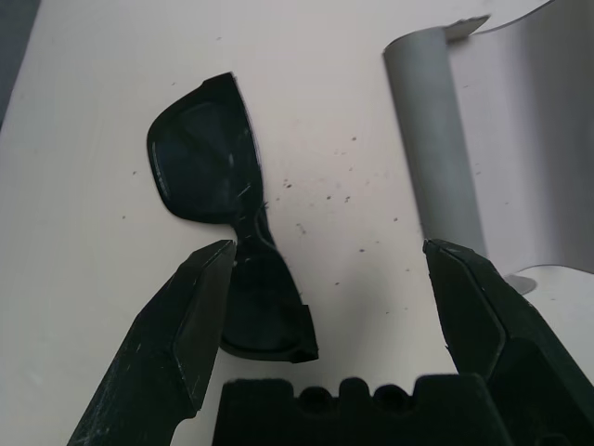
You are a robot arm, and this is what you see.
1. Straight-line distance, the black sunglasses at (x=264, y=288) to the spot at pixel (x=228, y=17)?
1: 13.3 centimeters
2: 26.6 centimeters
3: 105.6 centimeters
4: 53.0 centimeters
1
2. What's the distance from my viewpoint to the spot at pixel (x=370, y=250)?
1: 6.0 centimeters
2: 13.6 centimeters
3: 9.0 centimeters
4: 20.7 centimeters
4
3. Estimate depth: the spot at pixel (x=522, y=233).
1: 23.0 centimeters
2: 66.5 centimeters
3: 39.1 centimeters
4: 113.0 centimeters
1
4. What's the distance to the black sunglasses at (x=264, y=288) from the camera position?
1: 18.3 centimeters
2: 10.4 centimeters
1
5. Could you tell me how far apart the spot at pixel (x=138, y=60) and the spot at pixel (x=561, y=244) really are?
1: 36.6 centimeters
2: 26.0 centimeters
2
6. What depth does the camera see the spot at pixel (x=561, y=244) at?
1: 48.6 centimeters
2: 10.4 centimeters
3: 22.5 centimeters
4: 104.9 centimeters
3
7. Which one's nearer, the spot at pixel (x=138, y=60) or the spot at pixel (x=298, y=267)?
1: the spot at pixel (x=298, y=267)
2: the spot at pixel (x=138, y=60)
2
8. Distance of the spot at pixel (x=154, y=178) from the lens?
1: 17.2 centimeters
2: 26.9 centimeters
1
